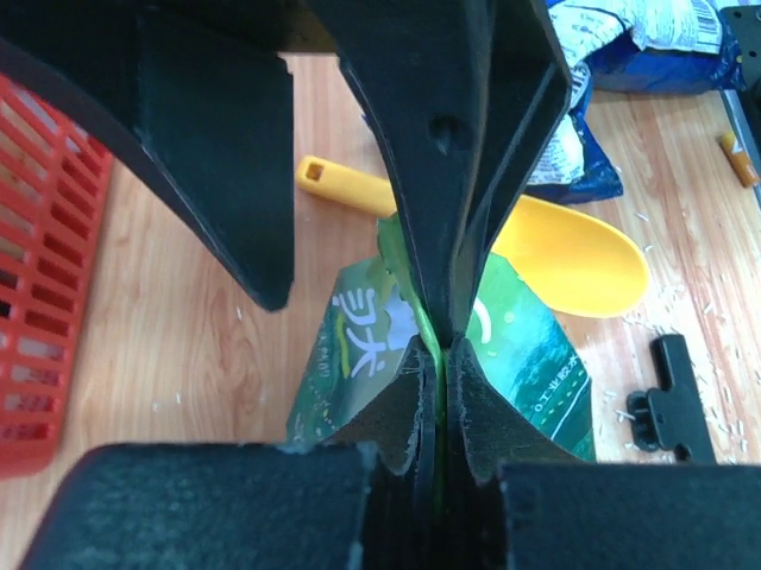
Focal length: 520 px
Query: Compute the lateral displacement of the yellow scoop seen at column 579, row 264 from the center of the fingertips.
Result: right 7.9 centimetres
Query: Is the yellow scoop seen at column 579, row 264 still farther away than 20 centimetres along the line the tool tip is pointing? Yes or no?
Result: no
